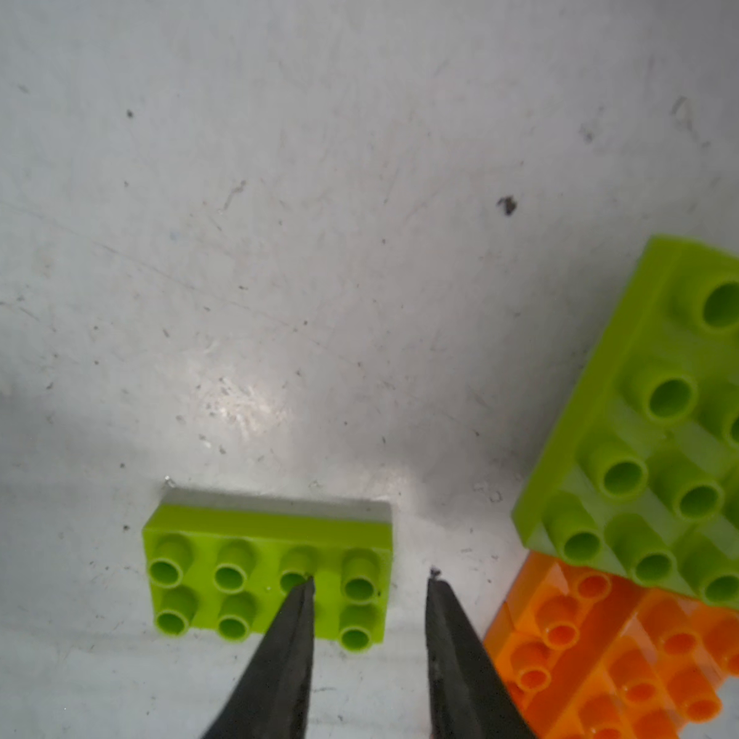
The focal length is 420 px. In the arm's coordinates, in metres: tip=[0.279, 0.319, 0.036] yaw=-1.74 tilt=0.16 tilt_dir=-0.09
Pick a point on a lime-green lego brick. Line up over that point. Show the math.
Lime-green lego brick: pixel (228, 560)
Going straight down, the gripper lands at: (377, 578)
Offset right in the image: about -0.036 m
Offset up in the image: about 0.004 m
Image right, in the arm's axes = (cos(yaw), sin(yaw)) = (cos(-1.74), sin(-1.74)) = (-0.168, -0.986)
Image up, in the arm's axes = (-sin(yaw), cos(yaw)) = (0.986, -0.168)
Move = offset right * image right + offset up * image up = -0.036 * (-0.168, -0.986) + 0.004 * (0.986, -0.168) = (0.010, 0.035) m
New position = tip + move = (0.279, 0.319) + (0.010, 0.035) = (0.289, 0.354) m
Length of the move = sqrt(0.010^2 + 0.035^2) = 0.036 m
Lined up before moving (within 0.02 m)? 0.036 >= 0.02, so no
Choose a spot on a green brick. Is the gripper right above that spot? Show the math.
Green brick: pixel (651, 499)
Going straight down, the gripper lands at: (377, 578)
Offset right in the image: about 0.057 m
Offset up in the image: about 0.027 m
Image right, in the arm's axes = (cos(yaw), sin(yaw)) = (cos(-1.74), sin(-1.74)) = (-0.168, -0.986)
Image up, in the arm's axes = (-sin(yaw), cos(yaw)) = (0.986, -0.168)
Move = offset right * image right + offset up * image up = 0.057 * (-0.168, -0.986) + 0.027 * (0.986, -0.168) = (0.017, -0.061) m
New position = tip + move = (0.279, 0.319) + (0.017, -0.061) = (0.296, 0.258) m
Length of the move = sqrt(0.017^2 + (-0.061)^2) = 0.063 m
Lined up (within 0.02 m)? 0.063 >= 0.02, so no
